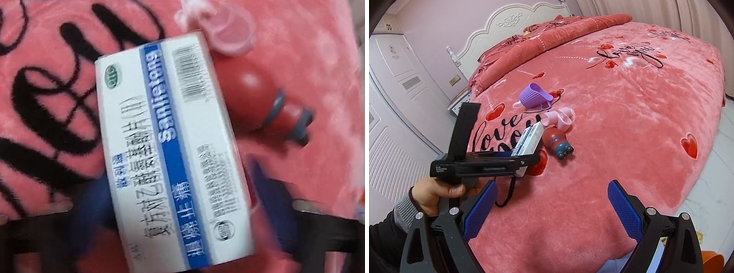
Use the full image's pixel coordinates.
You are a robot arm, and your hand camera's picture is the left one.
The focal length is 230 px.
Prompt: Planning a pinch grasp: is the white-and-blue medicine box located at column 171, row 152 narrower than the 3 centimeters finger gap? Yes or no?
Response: no

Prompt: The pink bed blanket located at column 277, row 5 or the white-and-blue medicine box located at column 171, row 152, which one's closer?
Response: the white-and-blue medicine box

